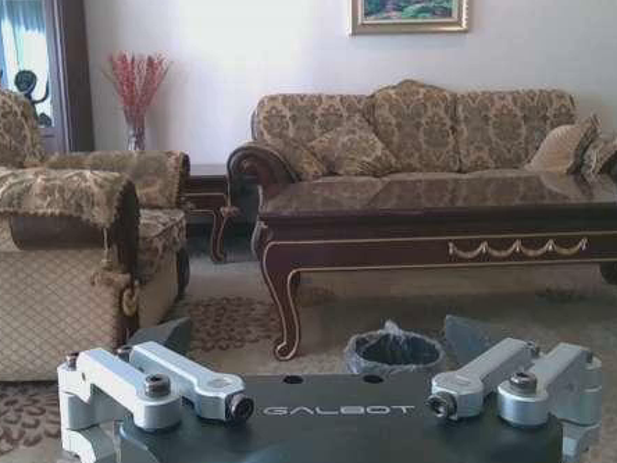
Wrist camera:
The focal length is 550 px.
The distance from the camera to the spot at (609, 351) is 1.881 metres.
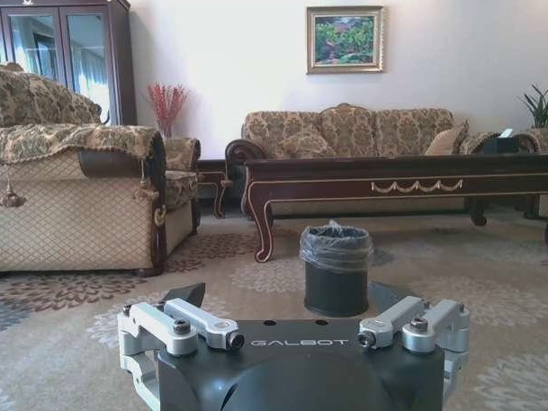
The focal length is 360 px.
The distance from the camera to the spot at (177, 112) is 3.631 metres.
